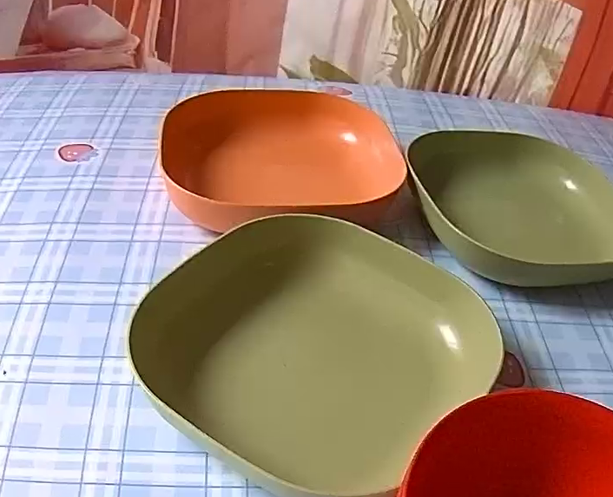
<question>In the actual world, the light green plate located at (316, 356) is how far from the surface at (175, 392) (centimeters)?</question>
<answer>6.3 centimeters</answer>
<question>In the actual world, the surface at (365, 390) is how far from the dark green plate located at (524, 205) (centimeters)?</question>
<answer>19.3 centimeters</answer>
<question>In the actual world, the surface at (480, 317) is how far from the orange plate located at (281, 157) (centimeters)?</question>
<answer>18.1 centimeters</answer>
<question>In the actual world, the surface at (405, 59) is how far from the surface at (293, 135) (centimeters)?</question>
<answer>23.9 centimeters</answer>
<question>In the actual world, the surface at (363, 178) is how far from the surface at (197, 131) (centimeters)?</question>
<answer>10.7 centimeters</answer>
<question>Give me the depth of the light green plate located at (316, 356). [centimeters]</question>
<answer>27.4 centimeters, roughly.</answer>
